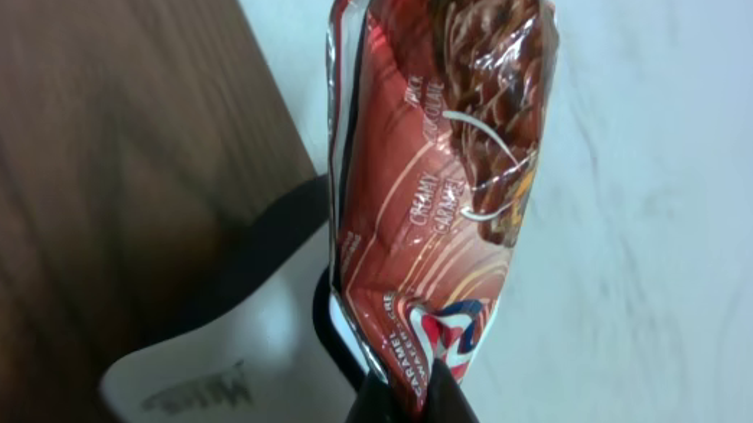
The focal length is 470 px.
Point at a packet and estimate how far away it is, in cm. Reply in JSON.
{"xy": [445, 38], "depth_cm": 7.2}
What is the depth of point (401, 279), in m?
0.077
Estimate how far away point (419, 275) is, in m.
0.078
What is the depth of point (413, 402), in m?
0.079
